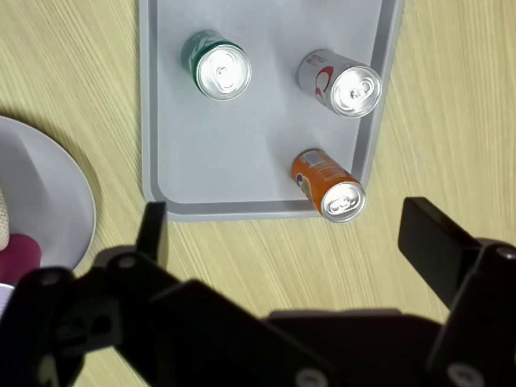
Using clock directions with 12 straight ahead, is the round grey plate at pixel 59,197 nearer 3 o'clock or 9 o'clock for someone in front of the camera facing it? 3 o'clock
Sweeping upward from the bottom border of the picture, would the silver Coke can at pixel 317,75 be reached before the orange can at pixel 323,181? no
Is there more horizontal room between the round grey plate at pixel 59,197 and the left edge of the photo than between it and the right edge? no
